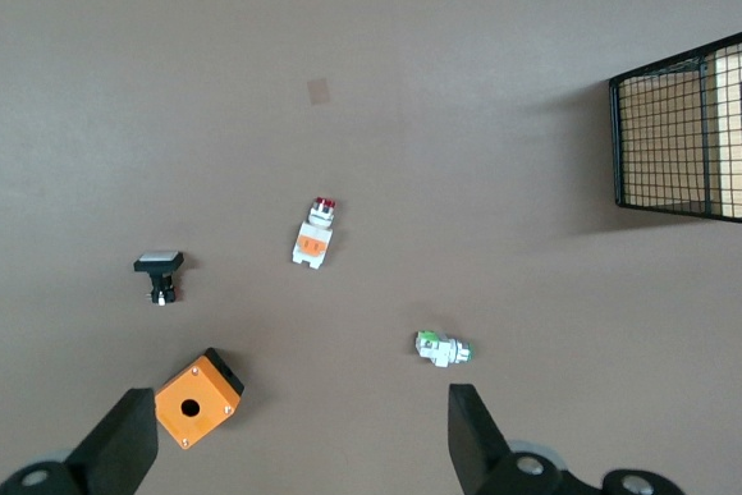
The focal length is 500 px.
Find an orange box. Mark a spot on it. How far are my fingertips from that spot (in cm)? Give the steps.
Where the fingertips would meet: at (305, 397), depth ≈ 16.4 cm
Orange box: at (197, 398), depth ≈ 56.4 cm
Forward = object depth - fingertip depth = 56.4 - 16.4 = 40.0 cm
Right of the fingertips ≈ -14.8 cm
Down from the fingertips ≈ 15.3 cm
Straight-line distance = √(forward² + right² + down²) = √(40.0² + (-14.8)² + 15.3²) = 45.3 cm
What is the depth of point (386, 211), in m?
0.605
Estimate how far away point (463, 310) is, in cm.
61.5
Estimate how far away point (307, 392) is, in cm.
62.6
